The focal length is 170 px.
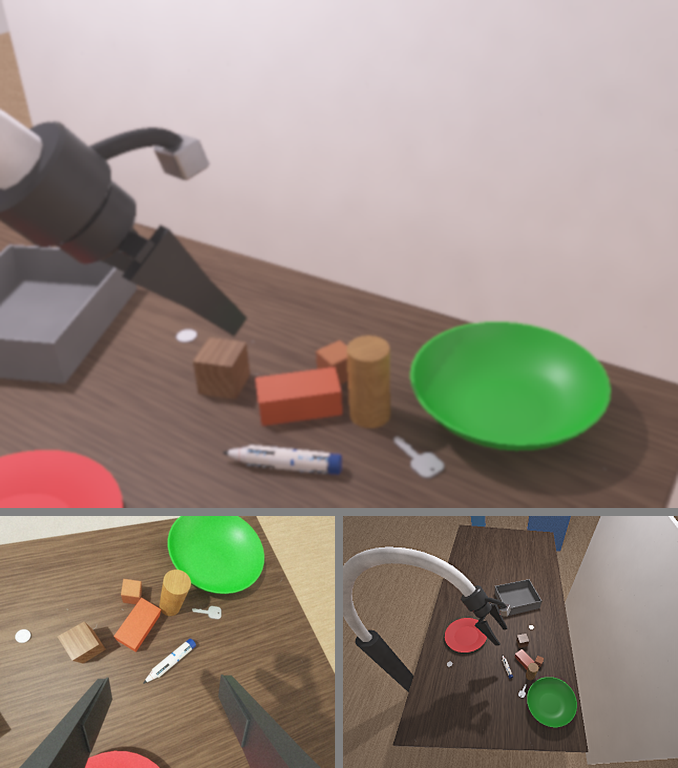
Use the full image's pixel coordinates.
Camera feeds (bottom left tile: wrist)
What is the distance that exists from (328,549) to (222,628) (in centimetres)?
188.3

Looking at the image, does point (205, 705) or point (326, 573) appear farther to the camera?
point (326, 573)

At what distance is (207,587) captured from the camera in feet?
1.039

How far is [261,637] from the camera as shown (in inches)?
12.72

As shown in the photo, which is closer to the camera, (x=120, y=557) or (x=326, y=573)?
(x=120, y=557)

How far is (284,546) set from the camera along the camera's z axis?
1.385 m

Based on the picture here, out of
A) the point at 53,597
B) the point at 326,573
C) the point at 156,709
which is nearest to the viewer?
the point at 156,709

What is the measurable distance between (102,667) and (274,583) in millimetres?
384

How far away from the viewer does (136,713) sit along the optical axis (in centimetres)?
26.6

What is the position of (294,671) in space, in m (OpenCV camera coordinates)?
(0.240, 0.056, 0.315)

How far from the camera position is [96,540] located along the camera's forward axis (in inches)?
12.88

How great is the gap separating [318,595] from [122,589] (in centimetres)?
165.8

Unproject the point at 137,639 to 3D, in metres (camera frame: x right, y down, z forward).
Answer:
(-0.048, -0.003, 0.263)

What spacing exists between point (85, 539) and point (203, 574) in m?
0.240

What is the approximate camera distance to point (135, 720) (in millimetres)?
264

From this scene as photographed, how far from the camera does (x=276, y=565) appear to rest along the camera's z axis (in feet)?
1.204

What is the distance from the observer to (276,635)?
12.91 inches

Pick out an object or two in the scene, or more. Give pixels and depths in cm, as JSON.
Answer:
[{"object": "bowl", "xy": [216, 552], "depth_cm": 35.0}, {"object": "marker", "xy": [170, 660], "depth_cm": 27.4}, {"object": "key", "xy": [210, 612], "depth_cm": 31.9}, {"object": "block", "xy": [138, 625], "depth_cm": 26.9}, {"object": "coin", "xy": [23, 635], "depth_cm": 27.0}, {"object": "cylinder", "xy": [173, 591], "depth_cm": 23.2}]
